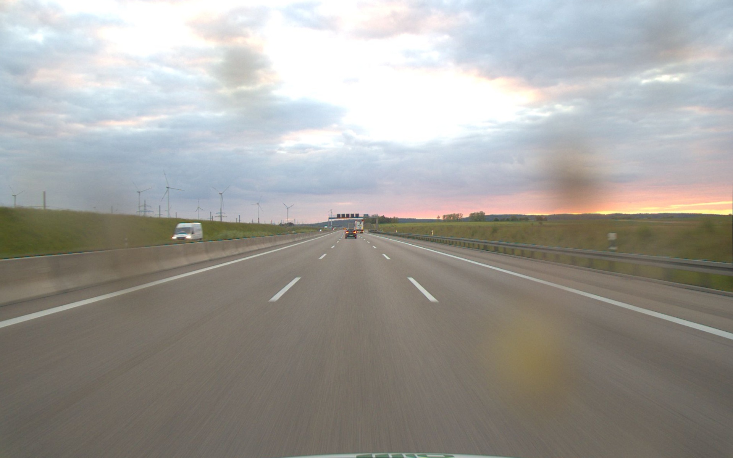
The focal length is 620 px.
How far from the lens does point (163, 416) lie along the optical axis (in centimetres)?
494

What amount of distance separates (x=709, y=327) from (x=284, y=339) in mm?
6693

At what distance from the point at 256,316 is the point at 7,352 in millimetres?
4006

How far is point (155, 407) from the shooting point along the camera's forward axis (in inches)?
208

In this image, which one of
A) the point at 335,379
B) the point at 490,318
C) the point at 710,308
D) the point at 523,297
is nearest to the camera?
the point at 335,379

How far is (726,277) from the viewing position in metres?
16.9

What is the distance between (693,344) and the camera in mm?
8414

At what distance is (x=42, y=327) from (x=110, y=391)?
428 centimetres

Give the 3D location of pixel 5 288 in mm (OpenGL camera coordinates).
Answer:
(-6937, -1140, -11650)

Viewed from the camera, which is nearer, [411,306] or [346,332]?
[346,332]

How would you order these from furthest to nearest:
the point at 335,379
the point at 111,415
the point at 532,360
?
1. the point at 532,360
2. the point at 335,379
3. the point at 111,415

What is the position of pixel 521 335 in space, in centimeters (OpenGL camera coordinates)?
(217, -153, -900)

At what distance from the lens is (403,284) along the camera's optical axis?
16.9 m

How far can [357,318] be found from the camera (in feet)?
34.6

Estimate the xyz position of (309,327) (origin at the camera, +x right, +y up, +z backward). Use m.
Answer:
(-0.98, -1.50, -9.52)

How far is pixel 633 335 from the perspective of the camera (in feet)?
29.5

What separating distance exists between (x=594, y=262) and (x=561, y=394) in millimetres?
20117

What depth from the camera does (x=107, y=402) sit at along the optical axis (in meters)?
5.39

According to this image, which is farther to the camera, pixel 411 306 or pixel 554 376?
pixel 411 306

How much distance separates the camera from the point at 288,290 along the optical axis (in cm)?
1525

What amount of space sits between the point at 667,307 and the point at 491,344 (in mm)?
5975

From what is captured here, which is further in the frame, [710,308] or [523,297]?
[523,297]

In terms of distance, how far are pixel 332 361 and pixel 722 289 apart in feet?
40.4
